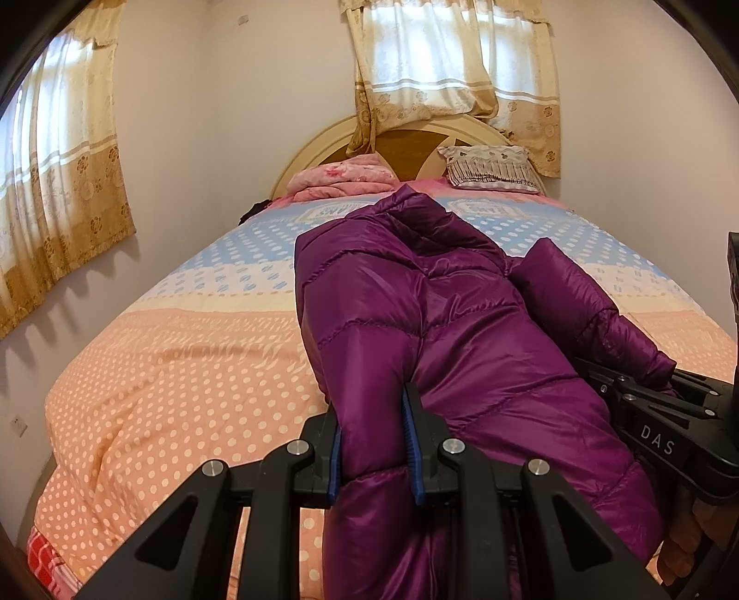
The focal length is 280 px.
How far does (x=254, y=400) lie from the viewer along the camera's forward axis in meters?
0.297

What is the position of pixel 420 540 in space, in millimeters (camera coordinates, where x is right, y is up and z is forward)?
(18, -83, 81)

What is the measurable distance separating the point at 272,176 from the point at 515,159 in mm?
1647

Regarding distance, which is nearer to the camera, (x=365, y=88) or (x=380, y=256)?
(x=380, y=256)

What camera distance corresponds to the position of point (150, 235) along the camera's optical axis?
4.198ft

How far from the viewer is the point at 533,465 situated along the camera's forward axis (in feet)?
0.214

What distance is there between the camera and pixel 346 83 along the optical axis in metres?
1.385

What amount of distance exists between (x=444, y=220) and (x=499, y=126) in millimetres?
1885

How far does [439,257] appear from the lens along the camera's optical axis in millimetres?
201

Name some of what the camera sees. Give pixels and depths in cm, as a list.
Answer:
- white wall (185, 139): 135.0 cm
- purple quilted puffer jacket (416, 323): 14.3 cm

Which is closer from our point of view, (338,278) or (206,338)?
(338,278)

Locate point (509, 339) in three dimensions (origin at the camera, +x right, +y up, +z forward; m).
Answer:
(0.072, -0.012, 0.138)

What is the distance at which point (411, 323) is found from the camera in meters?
0.142

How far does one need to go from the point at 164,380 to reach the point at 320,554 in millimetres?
322

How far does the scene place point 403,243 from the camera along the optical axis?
196 millimetres

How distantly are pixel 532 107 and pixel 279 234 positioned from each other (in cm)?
182.5

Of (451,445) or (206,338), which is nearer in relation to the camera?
(451,445)

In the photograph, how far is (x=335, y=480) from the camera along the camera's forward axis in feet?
0.231
